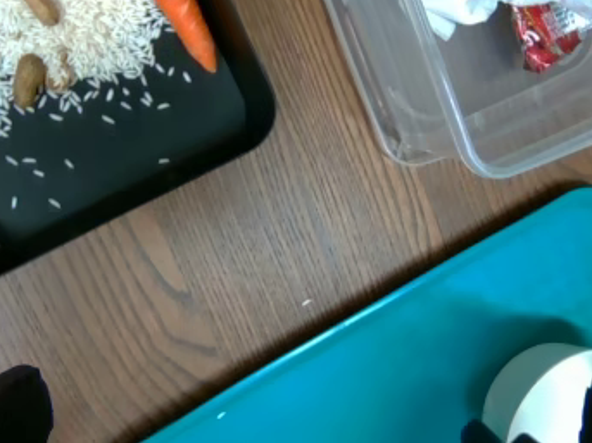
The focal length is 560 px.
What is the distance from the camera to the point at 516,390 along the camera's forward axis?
0.37 metres

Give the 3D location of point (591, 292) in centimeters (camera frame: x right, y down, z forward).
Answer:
(21.5, 5.2, 40.1)

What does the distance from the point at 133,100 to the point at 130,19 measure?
4.3 cm

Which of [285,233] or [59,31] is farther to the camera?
[285,233]

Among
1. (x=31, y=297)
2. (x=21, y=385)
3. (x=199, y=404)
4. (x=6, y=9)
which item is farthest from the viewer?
(x=199, y=404)

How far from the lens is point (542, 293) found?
15.46 inches

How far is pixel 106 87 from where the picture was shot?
0.31m

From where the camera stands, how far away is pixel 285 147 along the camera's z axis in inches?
13.37

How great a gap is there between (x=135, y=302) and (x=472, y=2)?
0.875 ft

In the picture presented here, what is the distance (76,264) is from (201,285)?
71 mm

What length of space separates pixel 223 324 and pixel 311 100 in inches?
5.79

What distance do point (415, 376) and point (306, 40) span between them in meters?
0.23

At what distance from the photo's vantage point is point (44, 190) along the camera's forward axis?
0.31 m

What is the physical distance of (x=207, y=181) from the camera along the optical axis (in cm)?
33.3

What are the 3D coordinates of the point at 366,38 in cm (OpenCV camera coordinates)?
(4.4, -11.3, 34.0)

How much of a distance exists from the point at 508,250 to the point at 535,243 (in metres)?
0.02

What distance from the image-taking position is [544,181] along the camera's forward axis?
382 millimetres

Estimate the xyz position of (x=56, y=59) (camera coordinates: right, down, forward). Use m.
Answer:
(-0.127, -0.086, 0.297)

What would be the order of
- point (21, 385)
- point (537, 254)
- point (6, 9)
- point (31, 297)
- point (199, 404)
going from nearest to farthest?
point (21, 385) → point (6, 9) → point (31, 297) → point (199, 404) → point (537, 254)

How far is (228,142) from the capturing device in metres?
0.33

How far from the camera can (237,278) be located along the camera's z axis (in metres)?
0.34

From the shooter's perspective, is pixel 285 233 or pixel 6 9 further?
pixel 285 233

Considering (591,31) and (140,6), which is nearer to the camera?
(140,6)
